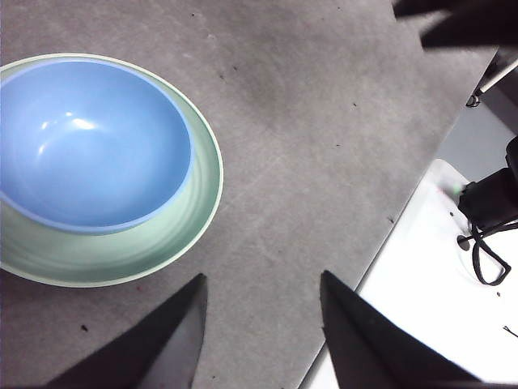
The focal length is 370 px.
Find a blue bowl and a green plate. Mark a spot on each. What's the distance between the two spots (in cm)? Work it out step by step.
Blue bowl: at (95, 150), depth ≈ 29.1 cm
Green plate: at (44, 254), depth ≈ 24.0 cm
Gap across the image ≈ 7.5 cm
Depth gap = 29.1 - 24.0 = 5.1 cm
Total distance = sqrt(gap across the image^2 + depth gap^2) = sqrt(7.5^2 + 5.1^2) = 9.1 cm
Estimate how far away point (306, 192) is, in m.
0.387
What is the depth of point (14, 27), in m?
0.327
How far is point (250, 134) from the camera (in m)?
0.387
